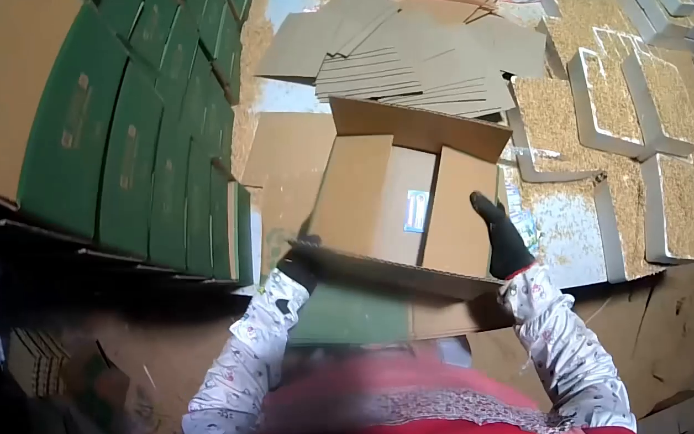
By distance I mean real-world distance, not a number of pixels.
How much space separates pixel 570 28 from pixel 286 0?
850 millimetres

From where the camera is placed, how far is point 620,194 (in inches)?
22.81

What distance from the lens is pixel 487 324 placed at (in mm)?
572

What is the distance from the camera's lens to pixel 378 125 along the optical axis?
462 mm

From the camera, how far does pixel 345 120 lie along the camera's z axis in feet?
1.551

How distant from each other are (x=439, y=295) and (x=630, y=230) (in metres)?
0.492

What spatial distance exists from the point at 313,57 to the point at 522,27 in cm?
59.7

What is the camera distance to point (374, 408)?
258 mm

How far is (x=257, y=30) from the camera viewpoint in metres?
0.815

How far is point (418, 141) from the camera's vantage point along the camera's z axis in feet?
1.516

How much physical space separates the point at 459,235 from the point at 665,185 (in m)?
0.567

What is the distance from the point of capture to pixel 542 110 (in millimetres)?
634

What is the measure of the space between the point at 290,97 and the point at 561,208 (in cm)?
68.4

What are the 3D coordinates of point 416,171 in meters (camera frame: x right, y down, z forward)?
(0.099, -0.064, 0.476)

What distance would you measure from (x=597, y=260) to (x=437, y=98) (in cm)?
53.0

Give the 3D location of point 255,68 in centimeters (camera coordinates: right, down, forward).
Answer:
(-23.8, -37.0, 78.4)

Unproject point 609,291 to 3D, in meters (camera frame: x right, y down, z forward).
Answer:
(1.275, 0.413, 1.283)

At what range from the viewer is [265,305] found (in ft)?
1.407
